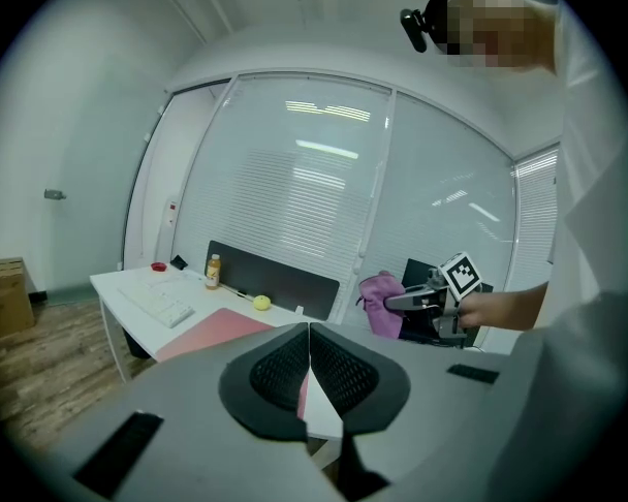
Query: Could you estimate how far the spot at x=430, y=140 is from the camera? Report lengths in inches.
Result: 29.2
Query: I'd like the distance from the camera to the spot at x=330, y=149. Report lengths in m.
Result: 0.795
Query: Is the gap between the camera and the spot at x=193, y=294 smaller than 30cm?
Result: nope
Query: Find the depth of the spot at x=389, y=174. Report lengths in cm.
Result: 77.3
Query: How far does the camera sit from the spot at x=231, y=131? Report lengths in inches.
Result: 32.8
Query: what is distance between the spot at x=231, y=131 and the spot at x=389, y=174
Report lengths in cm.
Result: 106.2
